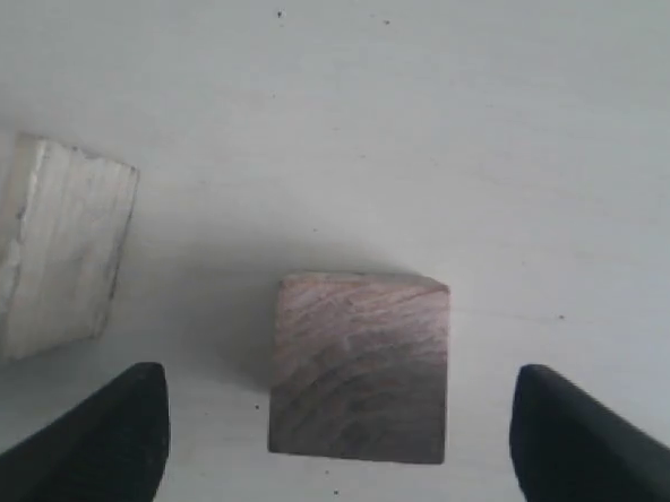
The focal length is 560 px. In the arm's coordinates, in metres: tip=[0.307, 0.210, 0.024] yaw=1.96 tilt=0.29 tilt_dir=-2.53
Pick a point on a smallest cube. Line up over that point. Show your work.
Smallest cube: at (360, 366)
Where the gripper would land: (346, 406)
Gap right in the picture ≈ 0.002 m
Gap up in the picture ≈ 0.009 m
Picture right, in the arm's axes = (cos(yaw), sin(yaw)) = (cos(1.96), sin(1.96)) = (-0.379, 0.925)
Picture up, in the arm's axes = (-sin(yaw), cos(yaw)) = (-0.925, -0.379)
Move = gap right × picture right + gap up × picture up = 0.002 × (-0.379, 0.925) + 0.009 × (-0.925, -0.379) = (-0.009, -0.002) m
New position = tip + move = (0.307, 0.210) + (-0.009, -0.002) = (0.298, 0.208) m
Distance to move = √((-0.009)² + (-0.002)²) = 0.009 m
Already lined up (within 0.02 m)? 0.009 < 0.02, so yes
